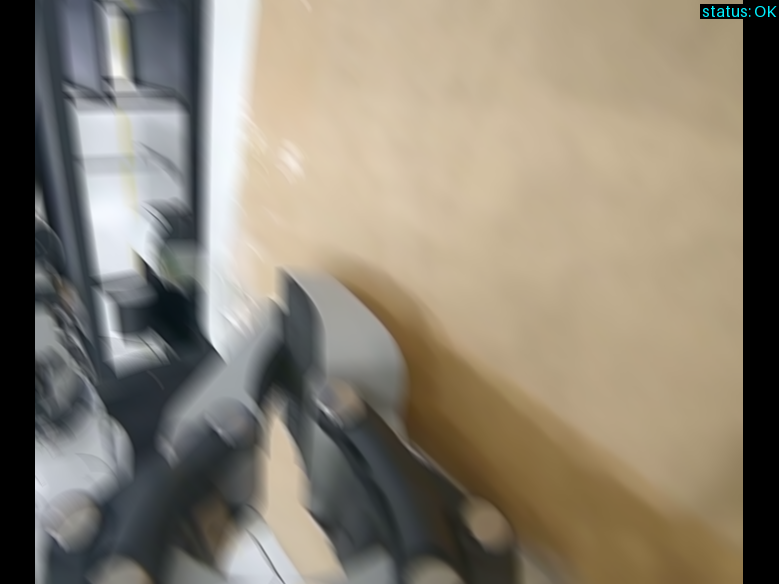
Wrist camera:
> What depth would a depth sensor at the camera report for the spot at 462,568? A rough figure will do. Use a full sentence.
The camera sees the spot at 462,568 at a depth of 7 cm.
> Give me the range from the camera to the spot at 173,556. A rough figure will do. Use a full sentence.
Along the camera's viewing axis, the spot at 173,556 is 6 cm out.
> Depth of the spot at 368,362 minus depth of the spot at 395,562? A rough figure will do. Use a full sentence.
The camera's distance to the spot at 368,362 is greater than its distance to the spot at 395,562 by 3 cm.
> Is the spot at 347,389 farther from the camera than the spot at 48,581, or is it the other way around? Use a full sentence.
Of the spot at 347,389 and the spot at 48,581, the camera is farther from the spot at 347,389.
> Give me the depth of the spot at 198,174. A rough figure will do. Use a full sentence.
The spot at 198,174 sits 92 cm from the camera.
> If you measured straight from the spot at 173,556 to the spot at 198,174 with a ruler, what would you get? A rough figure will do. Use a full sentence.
In the real scene, the spot at 173,556 and the spot at 198,174 are separated by 100 cm, point to point.
